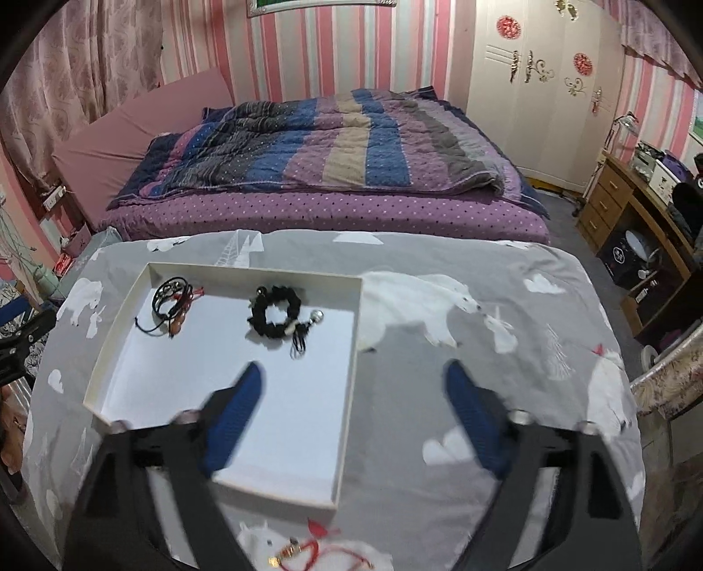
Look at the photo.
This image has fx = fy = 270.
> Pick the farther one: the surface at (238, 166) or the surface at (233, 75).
the surface at (233, 75)
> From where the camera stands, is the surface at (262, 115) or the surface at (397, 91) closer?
the surface at (262, 115)
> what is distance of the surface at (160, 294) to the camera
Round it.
~0.32 m
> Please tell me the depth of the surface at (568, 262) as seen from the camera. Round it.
~0.37 m
